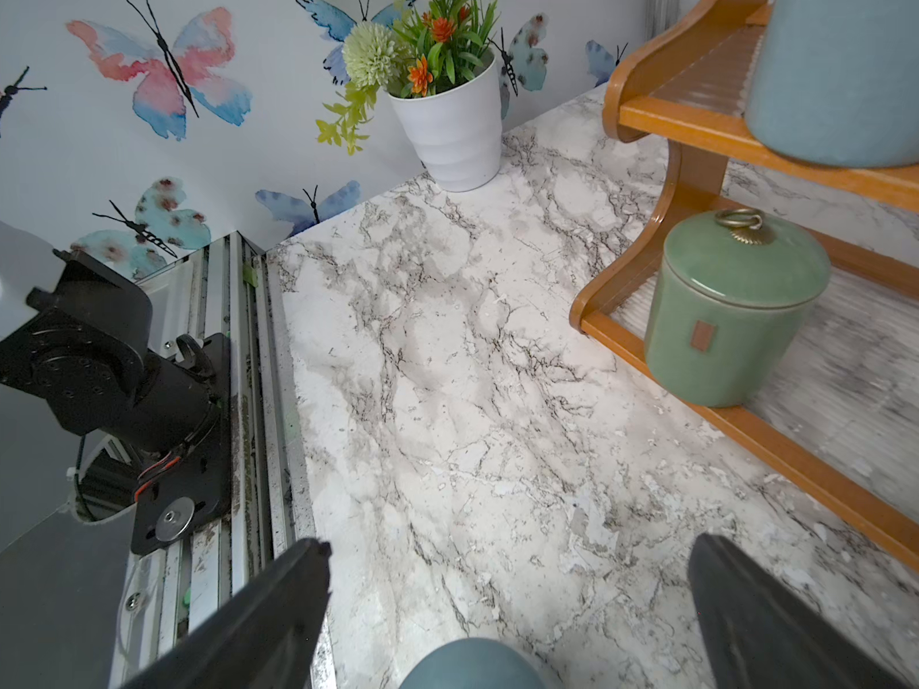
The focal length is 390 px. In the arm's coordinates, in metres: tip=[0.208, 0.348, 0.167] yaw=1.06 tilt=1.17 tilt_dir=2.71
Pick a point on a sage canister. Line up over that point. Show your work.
Sage canister: pixel (744, 274)
Where the gripper would land: (554, 633)
Gap right in the picture ≈ 0.112 m
Gap up in the picture ≈ 0.123 m
Picture right, in the arm's axes = (cos(yaw), sin(yaw)) = (cos(1.06), sin(1.06)) = (0.489, 0.872)
Picture up, in the arm's axes = (-sin(yaw), cos(yaw)) = (-0.872, 0.489)
Move = gap right × picture right + gap up × picture up = 0.112 × (0.489, 0.872) + 0.123 × (-0.872, 0.489) = (-0.052, 0.158) m
Goal = tip + move = (0.208, 0.348) + (-0.052, 0.158) = (0.156, 0.506) m
Length of the move = √((-0.052)² + 0.158²) = 0.166 m
Already lined up (within 0.02 m)? 0.166 ≥ 0.02, so no
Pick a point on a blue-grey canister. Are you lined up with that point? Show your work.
Blue-grey canister: pixel (878, 77)
Where the gripper would land: (554, 633)
Gap right in the picture ≈ 0.132 m
Gap up in the picture ≈ 0.122 m
Picture right, in the arm's axes = (cos(yaw), sin(yaw)) = (cos(1.06), sin(1.06)) = (0.489, 0.872)
Picture up, in the arm's axes = (-sin(yaw), cos(yaw)) = (-0.872, 0.489)
Move = gap right × picture right + gap up × picture up = 0.132 × (0.489, 0.872) + 0.122 × (-0.872, 0.489) = (-0.042, 0.175) m
Goal = tip + move = (0.208, 0.348) + (-0.042, 0.175) = (0.166, 0.523) m
Length of the move = √((-0.042)² + 0.175²) = 0.180 m
Lined up (within 0.02 m)? 0.180 ≥ 0.02, so no
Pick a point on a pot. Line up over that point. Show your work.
Pot: pixel (453, 120)
Where the gripper would land: (554, 633)
Gap right in the picture ≈ -0.065 m
Gap up in the picture ≈ 0.408 m
Picture right, in the arm's axes = (cos(yaw), sin(yaw)) = (cos(1.06), sin(1.06)) = (0.489, 0.872)
Picture up, in the arm's axes = (-sin(yaw), cos(yaw)) = (-0.872, 0.489)
Move = gap right × picture right + gap up × picture up = -0.065 × (0.489, 0.872) + 0.408 × (-0.872, 0.489) = (-0.388, 0.143) m
Goal = tip + move = (0.208, 0.348) + (-0.388, 0.143) = (-0.180, 0.491) m
Length of the move = √((-0.388)² + 0.143²) = 0.414 m
Already lined up (within 0.02 m)? 0.414 ≥ 0.02, so no
